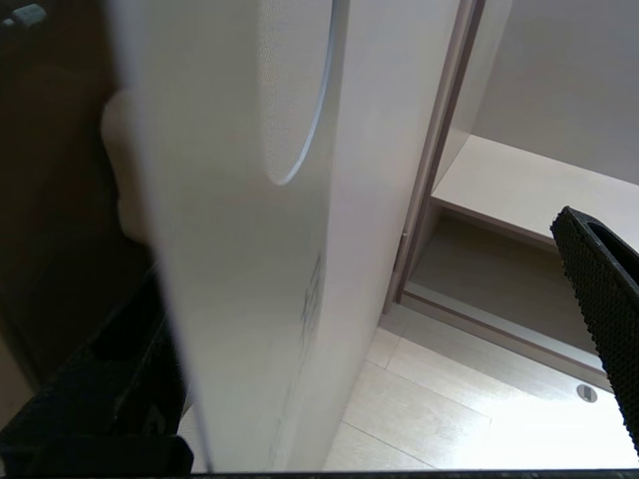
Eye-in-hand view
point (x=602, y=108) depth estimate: 3.9 feet
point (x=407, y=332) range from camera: 4.0 feet
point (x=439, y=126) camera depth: 3.1 feet
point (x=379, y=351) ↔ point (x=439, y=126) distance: 2.0 feet
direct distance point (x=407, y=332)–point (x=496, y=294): 1.0 feet
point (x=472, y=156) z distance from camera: 4.2 feet
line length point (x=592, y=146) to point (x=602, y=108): 0.4 feet
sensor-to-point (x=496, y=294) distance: 4.2 feet
